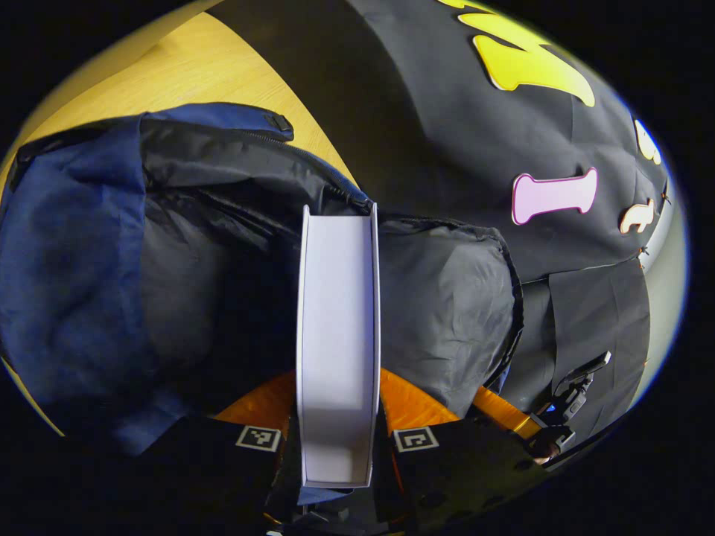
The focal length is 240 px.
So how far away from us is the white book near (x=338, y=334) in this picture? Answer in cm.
10.2 cm
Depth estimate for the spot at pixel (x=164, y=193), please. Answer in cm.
10.4 cm
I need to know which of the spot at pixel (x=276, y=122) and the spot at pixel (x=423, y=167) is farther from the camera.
the spot at pixel (x=423, y=167)
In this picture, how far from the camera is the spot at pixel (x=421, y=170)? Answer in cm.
42.9 cm
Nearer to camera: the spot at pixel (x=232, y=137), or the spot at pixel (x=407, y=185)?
the spot at pixel (x=232, y=137)
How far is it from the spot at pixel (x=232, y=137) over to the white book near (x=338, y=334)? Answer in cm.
14.7 cm
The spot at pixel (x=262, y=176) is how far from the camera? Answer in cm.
12.9 cm
